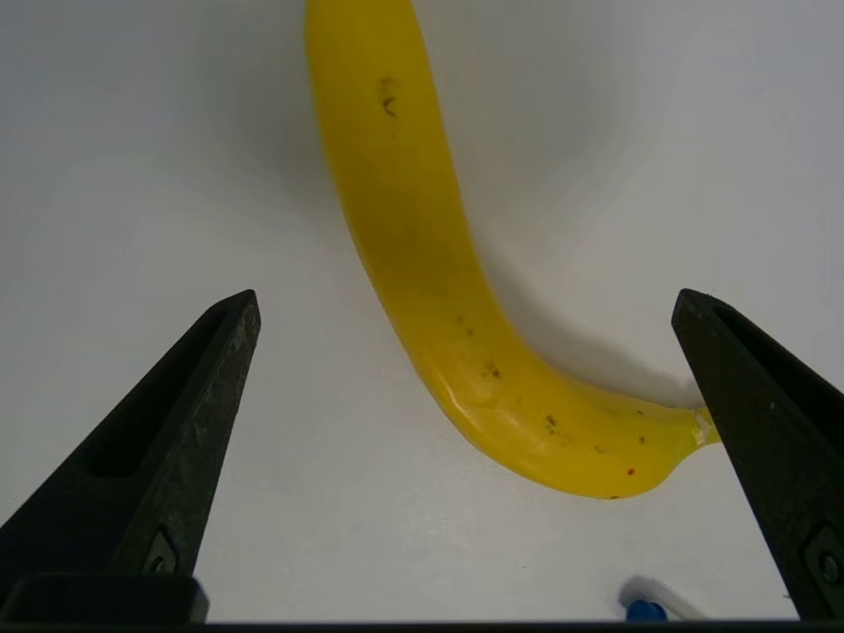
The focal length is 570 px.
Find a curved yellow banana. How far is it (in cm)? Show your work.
Location: (589, 440)
Edge pixels: (307, 40), (635, 494)
Span in pixels = √((635 − 307)² + (494 − 40)²) = 560 px
Physical span ≈ 16.2 cm
Depth = focal length × physical span ÷ span in pixels = 570 × 16.2 ÷ 560 = 16.5 cm
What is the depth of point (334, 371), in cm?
19.5
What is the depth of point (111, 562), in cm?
6.2
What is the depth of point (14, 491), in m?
0.202
